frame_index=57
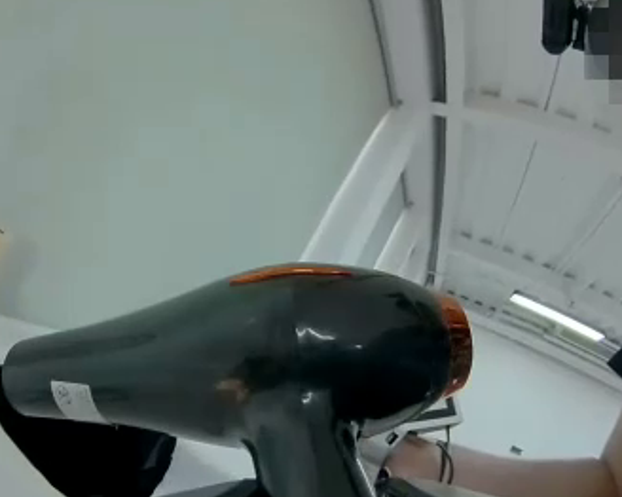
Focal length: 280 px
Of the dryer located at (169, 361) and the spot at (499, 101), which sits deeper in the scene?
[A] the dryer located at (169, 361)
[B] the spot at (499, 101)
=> B
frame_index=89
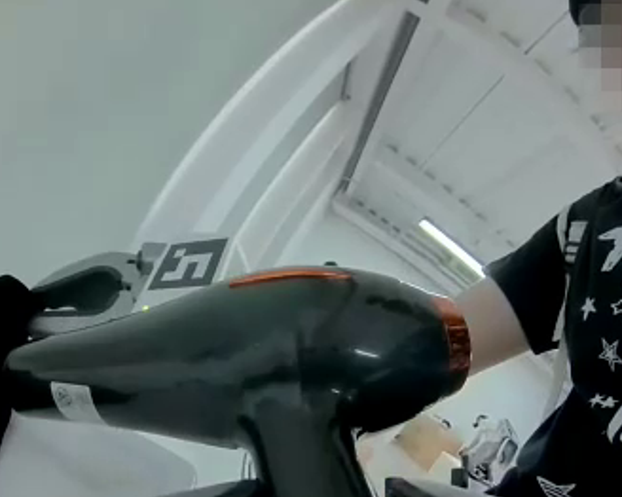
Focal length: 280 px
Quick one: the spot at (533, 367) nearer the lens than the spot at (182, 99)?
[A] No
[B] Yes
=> A
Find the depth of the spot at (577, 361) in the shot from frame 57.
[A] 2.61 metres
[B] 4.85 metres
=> A
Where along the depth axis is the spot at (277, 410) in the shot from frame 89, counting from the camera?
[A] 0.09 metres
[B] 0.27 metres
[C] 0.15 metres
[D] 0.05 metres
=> A
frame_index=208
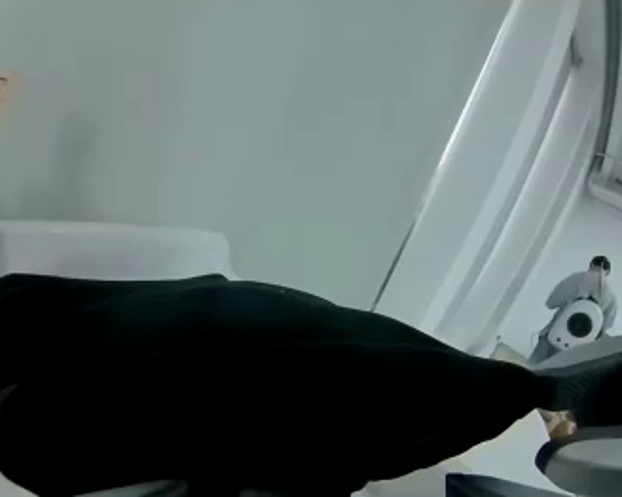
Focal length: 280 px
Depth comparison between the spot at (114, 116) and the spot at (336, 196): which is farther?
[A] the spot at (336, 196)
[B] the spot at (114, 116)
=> A
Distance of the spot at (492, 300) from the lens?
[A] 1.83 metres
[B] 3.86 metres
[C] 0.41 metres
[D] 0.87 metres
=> A
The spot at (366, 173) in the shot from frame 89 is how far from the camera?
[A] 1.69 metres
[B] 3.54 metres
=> B
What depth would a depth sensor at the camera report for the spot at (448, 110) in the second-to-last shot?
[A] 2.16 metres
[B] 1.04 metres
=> A
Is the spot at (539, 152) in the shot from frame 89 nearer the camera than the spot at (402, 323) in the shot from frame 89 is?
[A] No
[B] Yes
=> A
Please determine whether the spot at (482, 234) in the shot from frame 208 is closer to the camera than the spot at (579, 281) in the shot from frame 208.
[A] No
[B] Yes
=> B
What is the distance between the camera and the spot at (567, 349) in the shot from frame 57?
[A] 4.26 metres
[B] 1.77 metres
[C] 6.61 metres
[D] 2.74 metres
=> D
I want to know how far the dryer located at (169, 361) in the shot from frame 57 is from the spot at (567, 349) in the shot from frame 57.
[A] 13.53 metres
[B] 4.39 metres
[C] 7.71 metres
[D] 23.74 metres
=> B
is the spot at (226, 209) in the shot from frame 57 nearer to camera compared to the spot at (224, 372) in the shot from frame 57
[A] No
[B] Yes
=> A
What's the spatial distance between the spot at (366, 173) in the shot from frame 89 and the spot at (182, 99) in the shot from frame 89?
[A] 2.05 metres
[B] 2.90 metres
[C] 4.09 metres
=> B
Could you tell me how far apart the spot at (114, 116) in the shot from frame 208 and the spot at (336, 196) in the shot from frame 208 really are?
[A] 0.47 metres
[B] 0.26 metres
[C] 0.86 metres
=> A
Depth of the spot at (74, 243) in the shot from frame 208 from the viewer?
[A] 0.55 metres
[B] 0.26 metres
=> B
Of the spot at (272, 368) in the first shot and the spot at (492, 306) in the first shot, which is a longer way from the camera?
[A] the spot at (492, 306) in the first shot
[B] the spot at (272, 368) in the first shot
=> A
